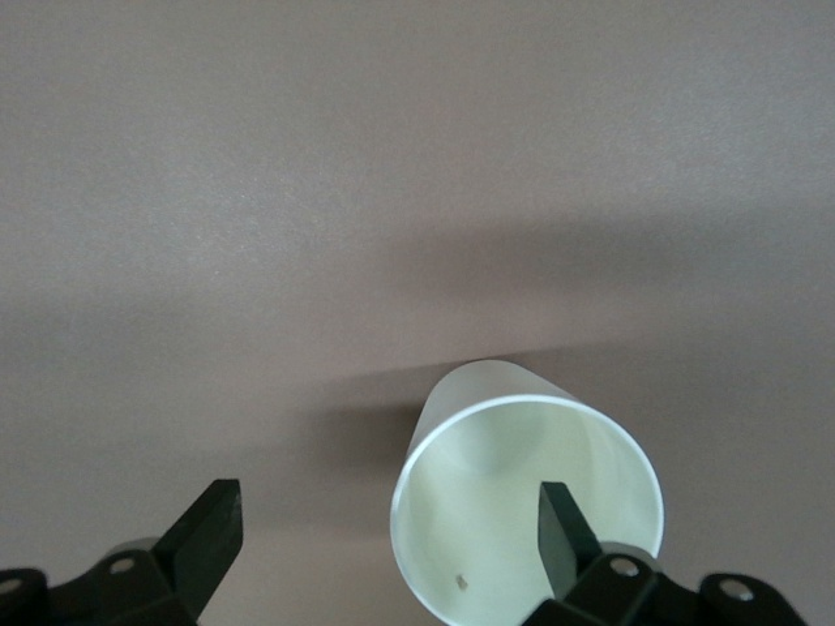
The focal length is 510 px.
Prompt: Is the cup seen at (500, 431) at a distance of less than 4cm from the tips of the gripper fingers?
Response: no

